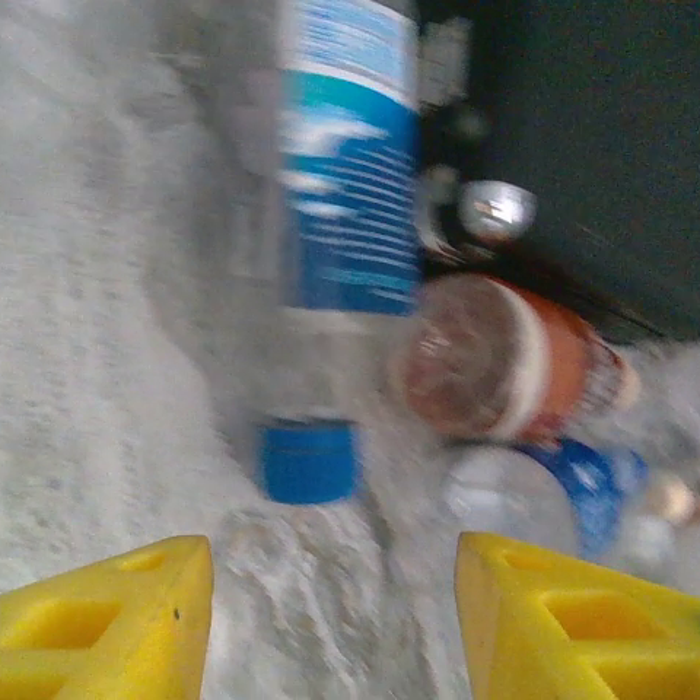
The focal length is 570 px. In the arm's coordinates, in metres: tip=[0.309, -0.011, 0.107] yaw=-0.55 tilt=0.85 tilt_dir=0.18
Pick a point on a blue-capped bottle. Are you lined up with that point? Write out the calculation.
Blue-capped bottle: pixel (347, 51)
Spot straight below the gripper: (121, 490)
Gap right in the picture: about 0.037 m
Gap up in the picture: about 0.120 m
Picture right, in the arm's axes = (cos(yaw), sin(yaw)) = (cos(-0.55), sin(-0.55)) = (0.853, -0.523)
Picture up, in the arm's axes = (-sin(yaw), cos(yaw)) = (0.523, 0.853)
Move = gap right * picture right + gap up * picture up = 0.037 * (0.853, -0.523) + 0.120 * (0.523, 0.853) = (0.094, 0.083) m
New position = tip + move = (0.309, -0.011) + (0.094, 0.083) = (0.403, 0.072) m
Distance to move = sqrt(0.094^2 + 0.083^2) = 0.125 m
Lined up (within 0.02 m)? 0.125 >= 0.02, so no
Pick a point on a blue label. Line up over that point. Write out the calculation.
Blue label: pixel (350, 110)
Spot straight below the gripper: (121, 490)
Gap right in the picture: about 0.037 m
Gap up in the picture: about 0.104 m
Picture right, in the arm's axes = (cos(yaw), sin(yaw)) = (cos(-0.55), sin(-0.55)) = (0.853, -0.523)
Picture up, in the arm's axes = (-sin(yaw), cos(yaw)) = (0.523, 0.853)
Move = gap right * picture right + gap up * picture up = 0.037 * (0.853, -0.523) + 0.104 * (0.523, 0.853) = (0.086, 0.069) m
New position = tip + move = (0.309, -0.011) + (0.086, 0.069) = (0.395, 0.058) m
Distance to move = sqrt(0.086^2 + 0.069^2) = 0.110 m
Lined up before moving (within 0.02 m)? 0.110 >= 0.02, so no
